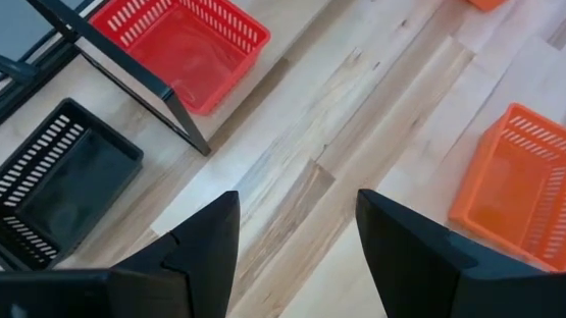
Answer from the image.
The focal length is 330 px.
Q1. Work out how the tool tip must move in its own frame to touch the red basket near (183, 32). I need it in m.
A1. 0.111 to the left; 0.052 up; 0.318 forward

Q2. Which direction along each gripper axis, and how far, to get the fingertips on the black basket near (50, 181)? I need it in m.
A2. 0.268 to the left; 0.115 down; 0.253 forward

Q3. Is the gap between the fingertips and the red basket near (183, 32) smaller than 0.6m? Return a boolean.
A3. True

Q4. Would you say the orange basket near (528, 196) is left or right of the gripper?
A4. right

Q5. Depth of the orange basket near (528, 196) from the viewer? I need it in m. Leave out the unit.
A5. 0.401

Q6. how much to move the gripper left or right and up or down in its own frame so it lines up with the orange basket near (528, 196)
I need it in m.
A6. 0.310 to the right; 0.137 down

